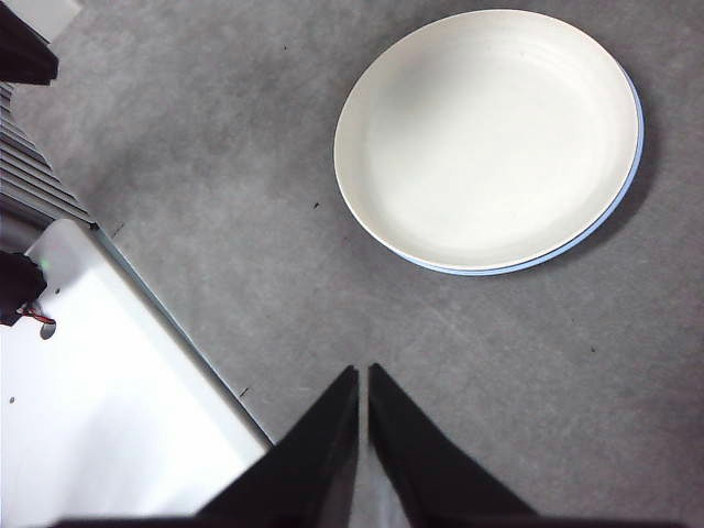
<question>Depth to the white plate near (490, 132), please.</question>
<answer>37.0 centimetres</answer>
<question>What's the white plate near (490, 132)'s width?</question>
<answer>19.9 centimetres</answer>
